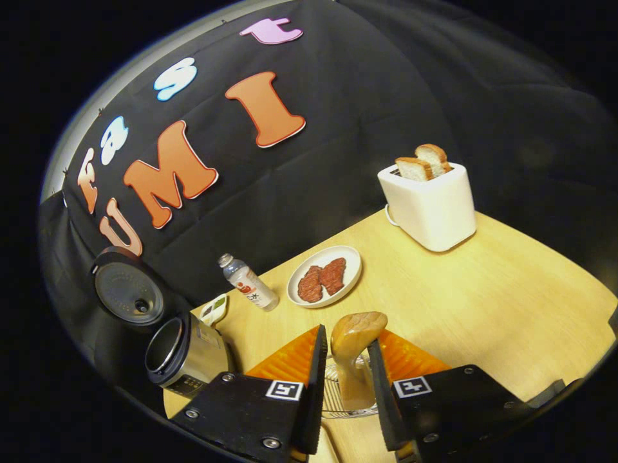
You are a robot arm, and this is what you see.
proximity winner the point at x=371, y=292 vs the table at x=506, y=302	table at x=506, y=302
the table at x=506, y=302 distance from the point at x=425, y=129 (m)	0.638
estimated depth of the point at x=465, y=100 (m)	0.355
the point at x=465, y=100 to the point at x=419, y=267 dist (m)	0.592
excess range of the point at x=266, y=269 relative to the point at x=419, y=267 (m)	0.423
